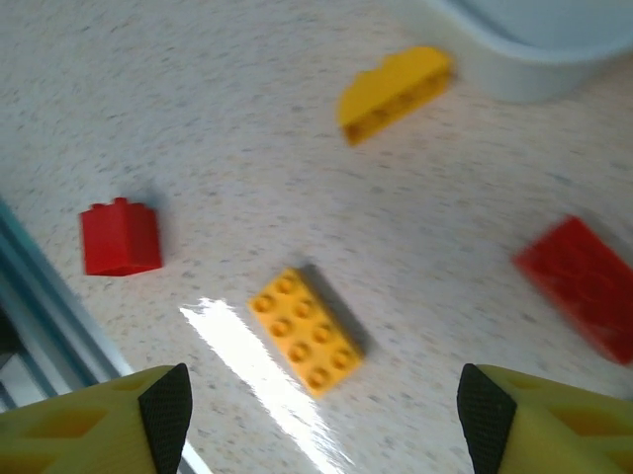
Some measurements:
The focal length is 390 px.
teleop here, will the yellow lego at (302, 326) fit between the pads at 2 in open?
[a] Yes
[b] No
[a] Yes
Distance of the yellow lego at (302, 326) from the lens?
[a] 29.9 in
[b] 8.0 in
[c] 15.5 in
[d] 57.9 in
[b] 8.0 in
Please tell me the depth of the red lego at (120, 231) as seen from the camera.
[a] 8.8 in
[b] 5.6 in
[a] 8.8 in
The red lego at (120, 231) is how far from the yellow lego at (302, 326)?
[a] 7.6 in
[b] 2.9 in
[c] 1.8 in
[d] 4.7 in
[d] 4.7 in
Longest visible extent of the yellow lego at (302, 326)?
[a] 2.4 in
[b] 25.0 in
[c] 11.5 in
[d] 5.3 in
[a] 2.4 in
